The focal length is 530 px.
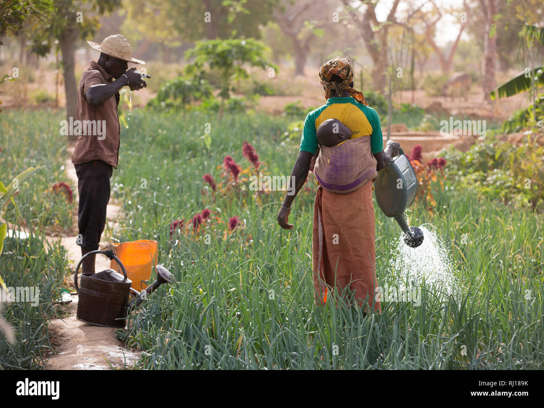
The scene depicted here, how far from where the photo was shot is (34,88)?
2100cm

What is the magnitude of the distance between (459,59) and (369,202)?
181 ft

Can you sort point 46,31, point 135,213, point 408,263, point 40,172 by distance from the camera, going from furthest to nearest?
point 46,31, point 40,172, point 135,213, point 408,263

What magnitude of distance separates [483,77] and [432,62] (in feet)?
158

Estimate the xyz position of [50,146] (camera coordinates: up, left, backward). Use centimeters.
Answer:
(98, 375, -902)

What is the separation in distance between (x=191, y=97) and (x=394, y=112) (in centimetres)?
622

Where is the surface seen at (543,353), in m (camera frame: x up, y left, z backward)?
(-0.66, -1.21, -2.36)

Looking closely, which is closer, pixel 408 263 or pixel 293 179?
pixel 293 179

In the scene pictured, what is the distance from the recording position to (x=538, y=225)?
4444 mm

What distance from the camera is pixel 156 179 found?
6.22 m

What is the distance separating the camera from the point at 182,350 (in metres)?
2.48

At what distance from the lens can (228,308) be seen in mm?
2889

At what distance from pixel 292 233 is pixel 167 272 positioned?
4.04 feet

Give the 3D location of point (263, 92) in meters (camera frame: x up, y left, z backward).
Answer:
(3.88, 0.28, -18.48)

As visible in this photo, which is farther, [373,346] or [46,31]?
[46,31]

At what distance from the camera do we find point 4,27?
3596 mm

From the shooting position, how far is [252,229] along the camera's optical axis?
4.04m

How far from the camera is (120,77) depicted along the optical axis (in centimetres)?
334

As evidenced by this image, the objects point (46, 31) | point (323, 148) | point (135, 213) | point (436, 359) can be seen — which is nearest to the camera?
point (436, 359)

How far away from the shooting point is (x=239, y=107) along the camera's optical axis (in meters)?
14.4

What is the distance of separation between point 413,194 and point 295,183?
2.47 feet

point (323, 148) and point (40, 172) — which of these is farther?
point (40, 172)

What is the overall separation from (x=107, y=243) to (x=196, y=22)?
71.2 feet
